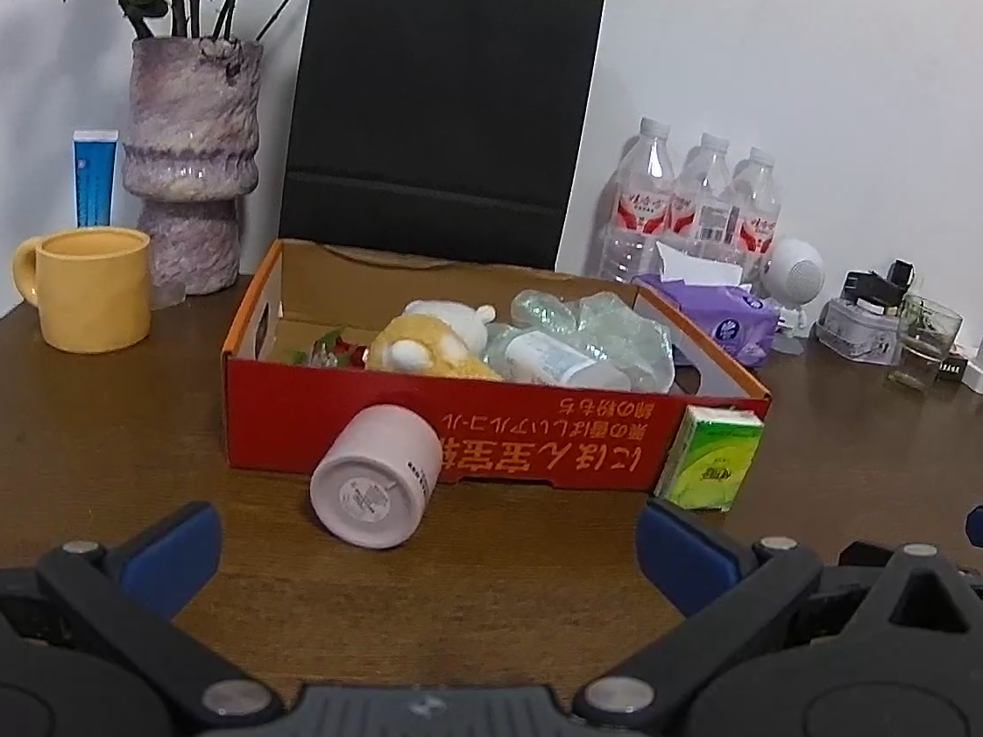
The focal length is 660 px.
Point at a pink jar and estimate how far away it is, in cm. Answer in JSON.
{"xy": [376, 490], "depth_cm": 30.2}
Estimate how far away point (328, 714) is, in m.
0.056
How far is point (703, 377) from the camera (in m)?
0.461
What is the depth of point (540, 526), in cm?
35.2
